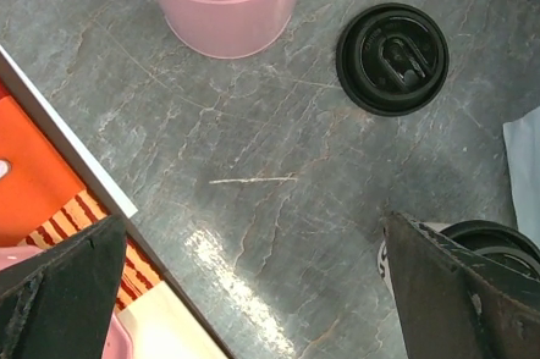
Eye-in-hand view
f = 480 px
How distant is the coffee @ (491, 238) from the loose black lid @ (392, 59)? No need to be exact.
160 mm

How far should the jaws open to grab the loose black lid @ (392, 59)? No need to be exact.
86 mm

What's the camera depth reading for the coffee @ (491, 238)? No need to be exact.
269 mm

